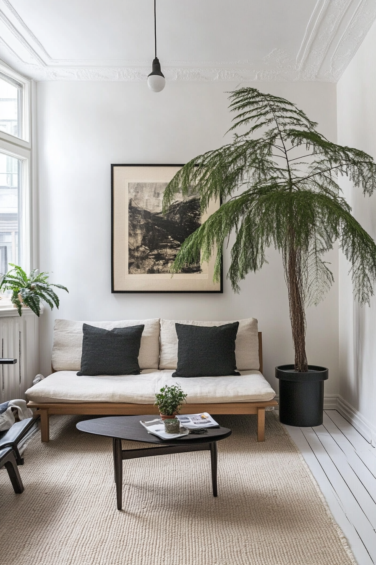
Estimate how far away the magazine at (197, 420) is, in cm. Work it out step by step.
Endpoints: (175, 416), (218, 425)
Real size ≈ 24.8 cm
Apparent size = √((218 - 175)² + (425 - 416)²) = 44 px
Focal length ≈ 450 px
Distance = focal length · real size / apparent size = 450 · 24.8 / 44 = 253.6 cm
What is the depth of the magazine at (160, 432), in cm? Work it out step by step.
Endpoints: (139, 421), (184, 436)
Real size ≈ 24.9 cm
Apparent size = √((184 - 139)² + (436 - 421)²) = 47 px
Distance = focal length · real size / apparent size = 450 · 24.9 / 47 = 238.4 cm
